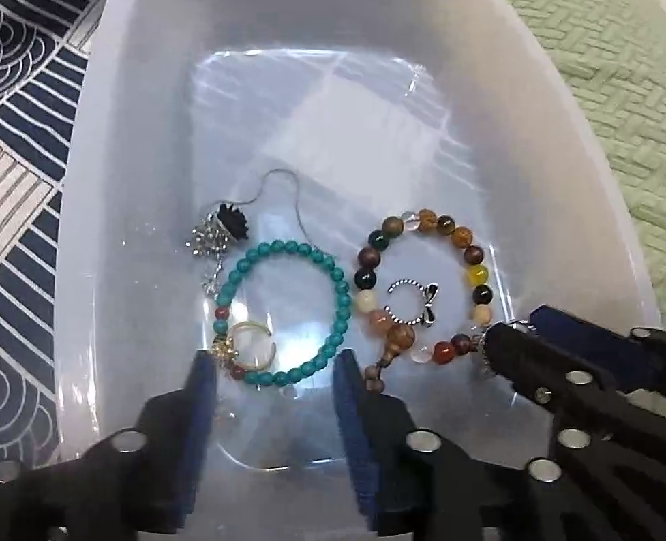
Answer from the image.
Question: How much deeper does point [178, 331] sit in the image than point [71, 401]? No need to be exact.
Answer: 0.07m

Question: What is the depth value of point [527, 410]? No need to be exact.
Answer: 0.18m

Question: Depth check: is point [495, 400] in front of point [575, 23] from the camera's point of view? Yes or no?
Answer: Yes

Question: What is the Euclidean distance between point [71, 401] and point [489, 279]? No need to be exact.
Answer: 0.19m

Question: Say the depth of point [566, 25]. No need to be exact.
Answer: 0.21m

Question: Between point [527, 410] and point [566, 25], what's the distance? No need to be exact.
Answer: 0.24m

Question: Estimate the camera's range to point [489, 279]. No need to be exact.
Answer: 0.20m

